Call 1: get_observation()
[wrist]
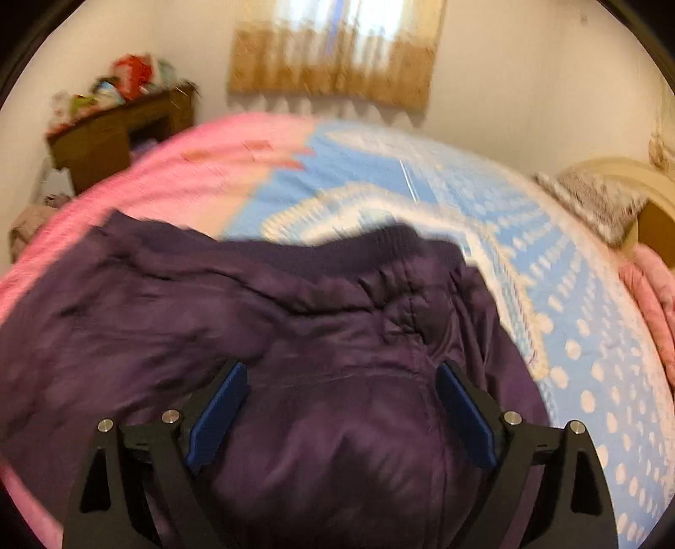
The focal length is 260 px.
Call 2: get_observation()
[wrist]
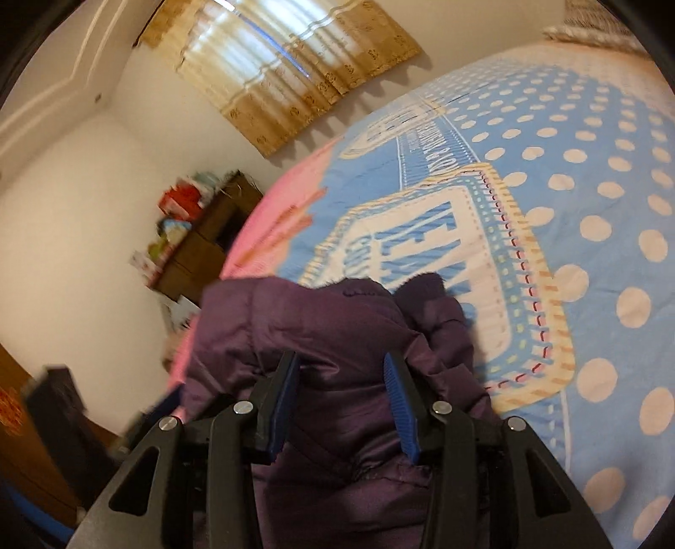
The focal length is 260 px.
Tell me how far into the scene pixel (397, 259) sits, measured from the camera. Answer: 29.3 centimetres
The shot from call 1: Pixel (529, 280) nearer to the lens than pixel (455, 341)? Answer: no
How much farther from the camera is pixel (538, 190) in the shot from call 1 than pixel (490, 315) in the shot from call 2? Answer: 64.1 centimetres
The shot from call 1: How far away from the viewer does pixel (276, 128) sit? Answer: 69.0 centimetres
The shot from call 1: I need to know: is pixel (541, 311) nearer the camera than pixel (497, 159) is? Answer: yes
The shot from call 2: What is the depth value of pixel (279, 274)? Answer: 47.6 centimetres
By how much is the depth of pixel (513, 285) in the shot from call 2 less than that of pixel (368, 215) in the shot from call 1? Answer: 16.3 centimetres
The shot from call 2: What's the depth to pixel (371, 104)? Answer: 151.0 centimetres
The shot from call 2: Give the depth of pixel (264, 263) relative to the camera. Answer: 56.9 centimetres
